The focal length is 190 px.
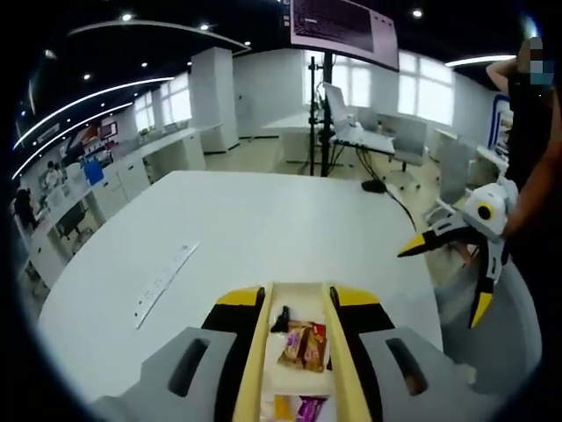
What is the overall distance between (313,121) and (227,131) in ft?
9.815

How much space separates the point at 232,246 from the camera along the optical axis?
0.436 metres

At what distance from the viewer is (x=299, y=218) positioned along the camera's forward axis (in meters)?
0.525

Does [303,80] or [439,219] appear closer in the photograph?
[439,219]

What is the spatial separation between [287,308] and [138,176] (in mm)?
2354

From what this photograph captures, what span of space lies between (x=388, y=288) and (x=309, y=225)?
0.861ft

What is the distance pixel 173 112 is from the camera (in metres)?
4.017

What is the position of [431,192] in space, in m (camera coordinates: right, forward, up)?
(1.910, 2.074, 0.231)

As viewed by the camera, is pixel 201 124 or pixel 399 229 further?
pixel 201 124

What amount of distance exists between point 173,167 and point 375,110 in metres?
4.279

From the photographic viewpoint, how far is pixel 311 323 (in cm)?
25.5

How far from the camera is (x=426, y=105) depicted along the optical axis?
121.35 inches

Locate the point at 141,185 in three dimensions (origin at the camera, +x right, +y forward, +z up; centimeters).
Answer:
(-186.6, 167.9, 28.7)

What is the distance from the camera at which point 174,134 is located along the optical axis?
297.4cm

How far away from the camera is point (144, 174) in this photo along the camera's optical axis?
1.703 m

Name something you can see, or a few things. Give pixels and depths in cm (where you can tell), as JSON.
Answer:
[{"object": "broad white table", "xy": [263, 229], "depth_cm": 48.7}, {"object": "big hanging monitor", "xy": [344, 28]}]

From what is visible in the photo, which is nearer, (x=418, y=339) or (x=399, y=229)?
(x=418, y=339)

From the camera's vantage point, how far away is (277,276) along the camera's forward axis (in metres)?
0.362
